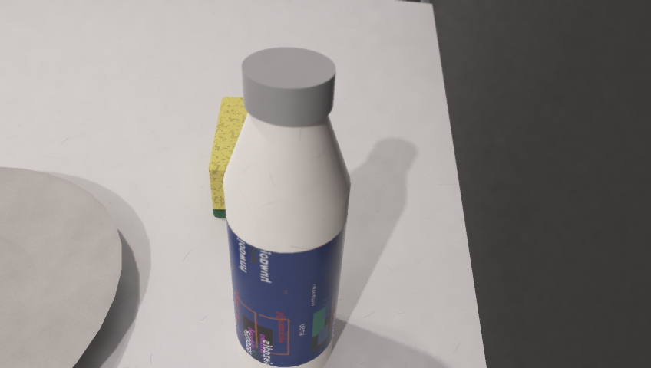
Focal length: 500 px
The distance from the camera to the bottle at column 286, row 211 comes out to 0.17 metres.
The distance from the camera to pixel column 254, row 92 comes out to 0.15 metres.
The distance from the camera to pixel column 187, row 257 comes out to 0.29 metres.
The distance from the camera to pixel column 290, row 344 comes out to 0.21 metres.
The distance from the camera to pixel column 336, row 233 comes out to 0.18 metres.
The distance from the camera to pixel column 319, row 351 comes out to 0.23 metres.
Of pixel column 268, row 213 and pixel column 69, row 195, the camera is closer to pixel column 268, row 213.
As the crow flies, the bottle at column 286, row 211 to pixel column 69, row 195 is 0.20 metres.
